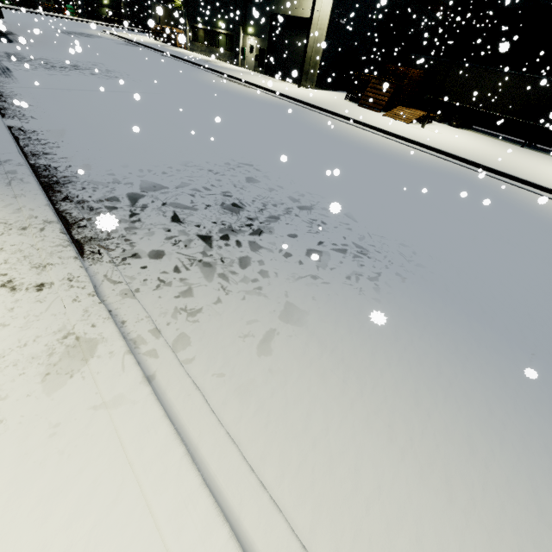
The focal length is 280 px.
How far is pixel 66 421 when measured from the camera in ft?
7.55

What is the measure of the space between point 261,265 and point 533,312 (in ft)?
16.3

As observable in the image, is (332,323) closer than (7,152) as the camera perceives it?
Yes

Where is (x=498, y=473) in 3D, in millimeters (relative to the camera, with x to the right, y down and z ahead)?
(2259, 1997, 2797)

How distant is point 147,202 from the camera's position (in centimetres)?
571

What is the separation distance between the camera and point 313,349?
3.57 m

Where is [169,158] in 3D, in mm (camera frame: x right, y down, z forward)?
(-2965, -3278, 7684)

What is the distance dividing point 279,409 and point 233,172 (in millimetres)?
6466

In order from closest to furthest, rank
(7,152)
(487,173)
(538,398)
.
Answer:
(538,398) → (7,152) → (487,173)

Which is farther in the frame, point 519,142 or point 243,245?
point 519,142

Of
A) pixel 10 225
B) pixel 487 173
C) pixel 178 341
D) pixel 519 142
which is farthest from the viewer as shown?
pixel 519 142

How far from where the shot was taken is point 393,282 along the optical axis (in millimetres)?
4965

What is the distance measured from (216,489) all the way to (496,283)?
6.07m

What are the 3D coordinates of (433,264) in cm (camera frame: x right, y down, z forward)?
(323, -24, 566)

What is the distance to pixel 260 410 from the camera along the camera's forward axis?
2889 mm

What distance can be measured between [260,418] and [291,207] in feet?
16.1

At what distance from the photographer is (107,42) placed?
92.2 ft

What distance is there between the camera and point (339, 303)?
4328 millimetres

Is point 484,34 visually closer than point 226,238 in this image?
No

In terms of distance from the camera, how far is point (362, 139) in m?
13.4

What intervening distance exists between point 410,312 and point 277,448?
9.84 feet

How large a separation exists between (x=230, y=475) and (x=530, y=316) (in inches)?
220

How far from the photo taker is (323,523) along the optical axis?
7.48 feet
